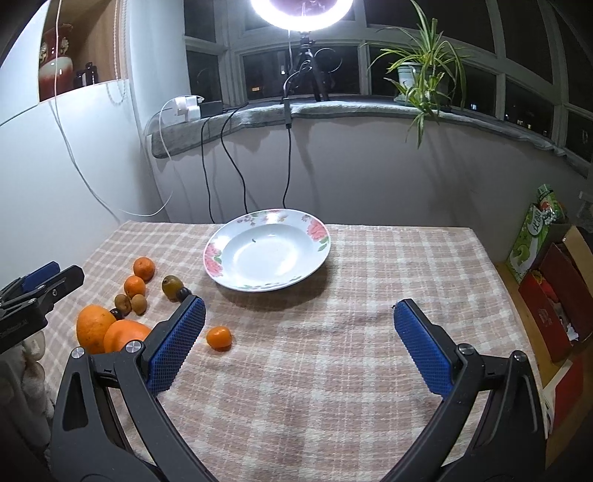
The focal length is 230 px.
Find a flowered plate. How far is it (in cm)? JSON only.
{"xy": [268, 250], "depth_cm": 34.2}
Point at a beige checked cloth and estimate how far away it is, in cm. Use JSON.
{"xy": [318, 390], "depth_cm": 17.1}
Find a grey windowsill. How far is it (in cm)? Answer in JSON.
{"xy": [182, 138], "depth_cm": 50.7}
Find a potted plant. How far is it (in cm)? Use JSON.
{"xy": [425, 67], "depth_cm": 30.1}
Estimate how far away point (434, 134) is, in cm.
41.4
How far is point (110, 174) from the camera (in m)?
0.43
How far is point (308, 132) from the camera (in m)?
0.47
